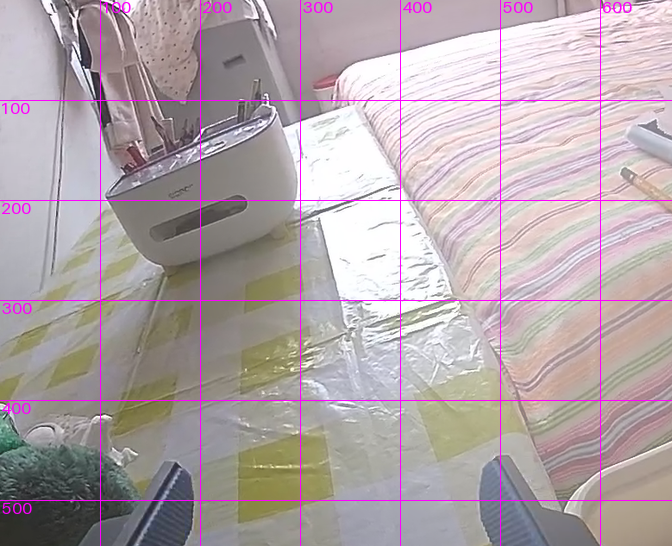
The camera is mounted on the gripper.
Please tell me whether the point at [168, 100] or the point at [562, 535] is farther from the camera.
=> The point at [168, 100], it's more distant.
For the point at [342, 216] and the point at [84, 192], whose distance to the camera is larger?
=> The point at [84, 192] is more distant.
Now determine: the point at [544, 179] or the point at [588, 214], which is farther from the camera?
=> The point at [544, 179] is more distant.
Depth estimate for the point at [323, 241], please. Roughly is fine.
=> Around 53 cm.
